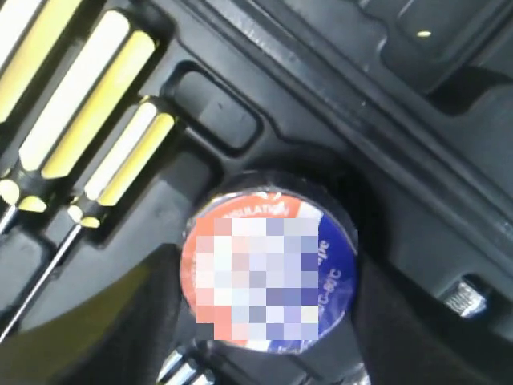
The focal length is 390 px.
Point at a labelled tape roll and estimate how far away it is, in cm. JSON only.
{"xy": [276, 196], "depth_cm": 10.6}
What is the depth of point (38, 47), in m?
0.130
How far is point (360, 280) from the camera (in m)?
0.109
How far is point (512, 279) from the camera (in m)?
0.124
